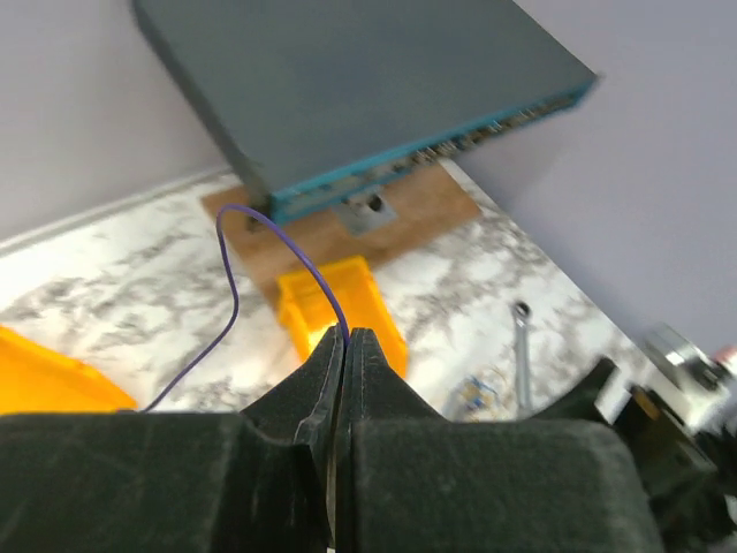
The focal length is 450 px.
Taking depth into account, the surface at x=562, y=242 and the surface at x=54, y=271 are 32.0 inches apart.
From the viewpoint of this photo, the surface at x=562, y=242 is 33.3 inches away.
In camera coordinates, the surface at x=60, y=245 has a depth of 22.8 inches.
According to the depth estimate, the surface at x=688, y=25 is 22.5 inches from the camera.
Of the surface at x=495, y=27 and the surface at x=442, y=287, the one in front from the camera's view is the surface at x=495, y=27.
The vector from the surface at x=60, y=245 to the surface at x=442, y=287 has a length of 21.4 inches.
